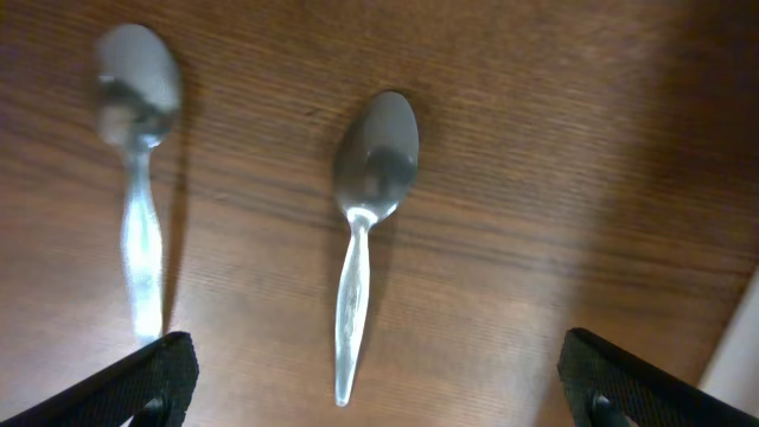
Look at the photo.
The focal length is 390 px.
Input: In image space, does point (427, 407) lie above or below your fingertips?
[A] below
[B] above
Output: A
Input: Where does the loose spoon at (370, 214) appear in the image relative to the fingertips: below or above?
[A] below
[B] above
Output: B
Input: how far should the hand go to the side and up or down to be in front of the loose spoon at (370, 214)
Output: 0.3 cm left, then 1.1 cm up
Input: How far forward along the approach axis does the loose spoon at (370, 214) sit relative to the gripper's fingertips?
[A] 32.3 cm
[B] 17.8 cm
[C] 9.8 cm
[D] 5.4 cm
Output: D
